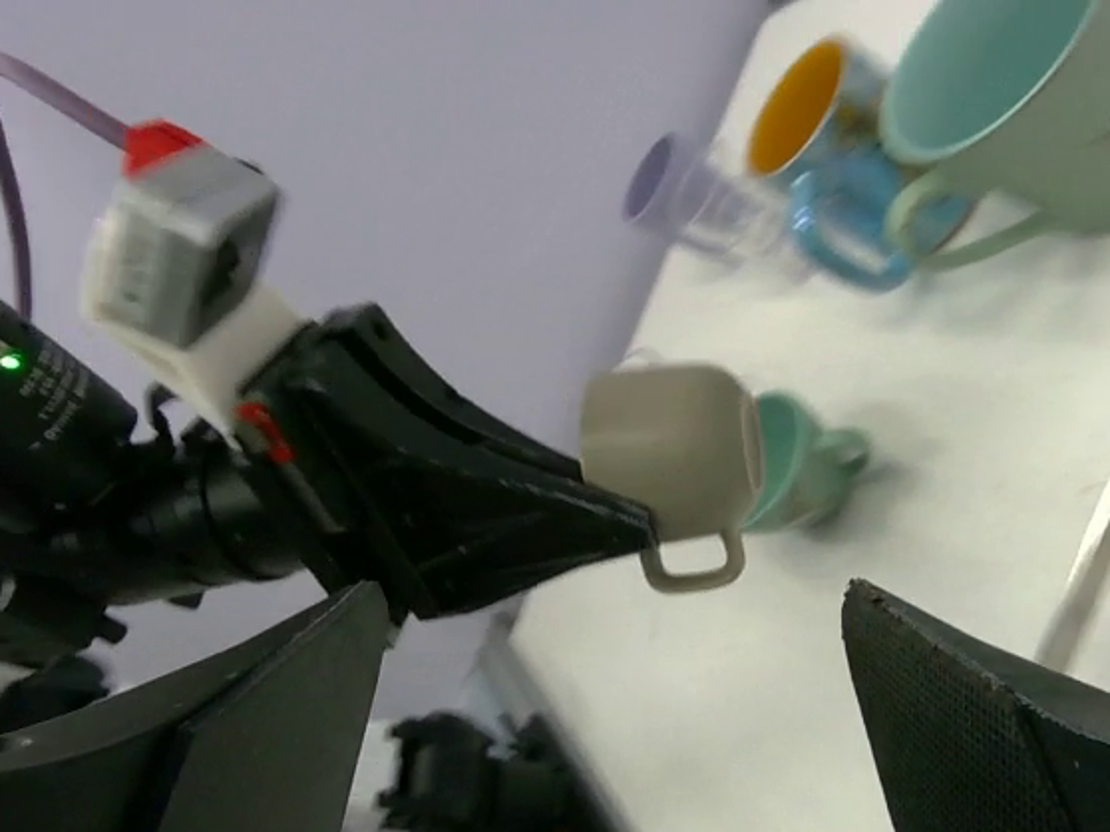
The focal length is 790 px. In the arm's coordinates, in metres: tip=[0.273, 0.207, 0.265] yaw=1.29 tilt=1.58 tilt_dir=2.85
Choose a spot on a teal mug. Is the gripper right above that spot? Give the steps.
Teal mug: at (814, 462)
Spot straight below the gripper: right of the picture
Error right in the picture ≈ -0.097 m
Error up in the picture ≈ 0.206 m
Picture right, in the arm's axes = (cos(yaw), sin(yaw)) = (cos(1.29), sin(1.29)) = (0.277, 0.961)
Picture up, in the arm's axes = (-sin(yaw), cos(yaw)) = (-0.961, 0.277)
Move = error right × picture right + error up × picture up = -0.097 × (0.277, 0.961) + 0.206 × (-0.961, 0.277) = (-0.225, -0.036) m
Target = tip + move = (0.273, 0.207) + (-0.225, -0.036) = (0.048, 0.171) m
Distance to move = √((-0.225)² + (-0.036)²) = 0.228 m
Lined up (within 0.02 m)? 0.228 ≥ 0.02, so no
